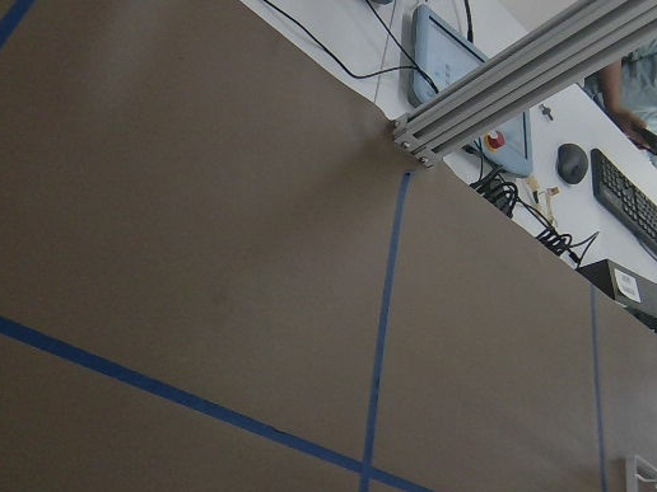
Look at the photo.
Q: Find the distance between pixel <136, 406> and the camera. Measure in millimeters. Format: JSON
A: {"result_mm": 410}
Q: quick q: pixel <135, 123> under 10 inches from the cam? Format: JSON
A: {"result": false}
